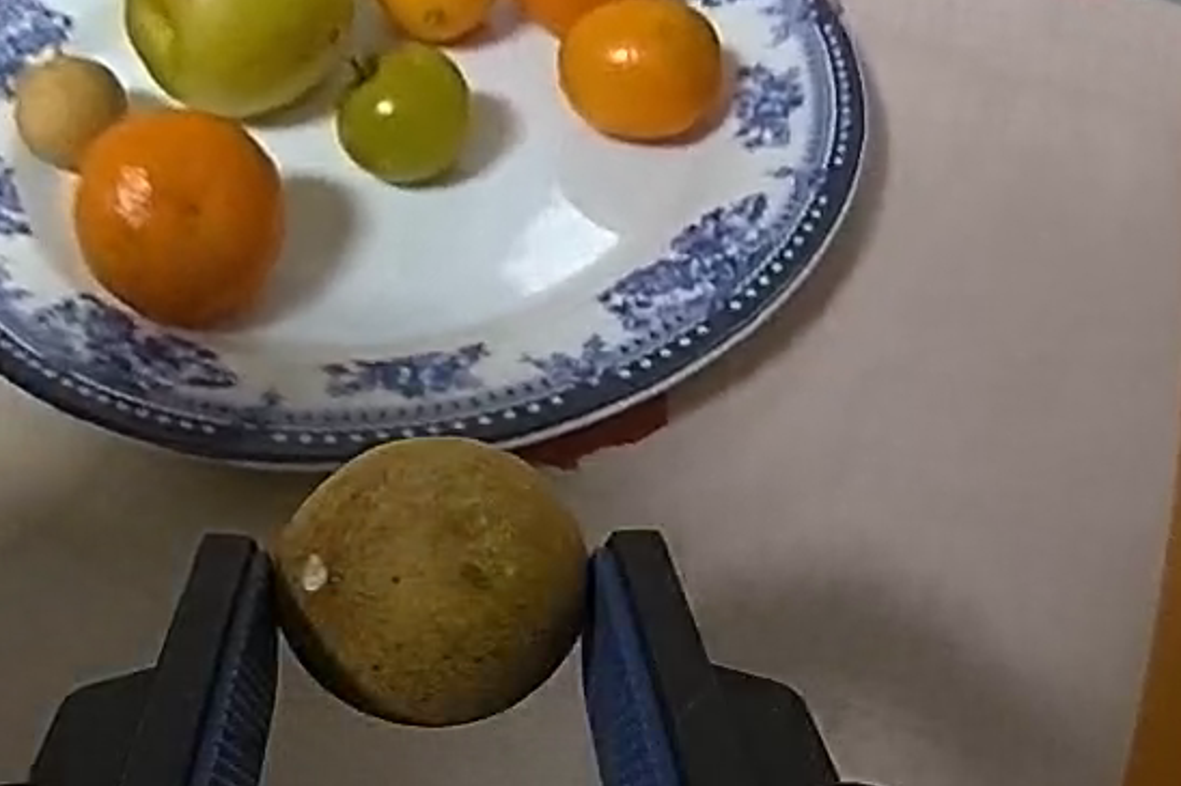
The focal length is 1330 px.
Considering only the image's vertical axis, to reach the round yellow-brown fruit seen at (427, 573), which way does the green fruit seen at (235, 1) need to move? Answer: Down.
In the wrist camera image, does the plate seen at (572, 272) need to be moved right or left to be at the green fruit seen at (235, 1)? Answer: Left.
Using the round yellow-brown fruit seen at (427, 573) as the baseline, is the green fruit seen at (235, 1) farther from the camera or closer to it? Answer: Farther.
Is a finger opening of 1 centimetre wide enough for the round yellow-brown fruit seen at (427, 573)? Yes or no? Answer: No.
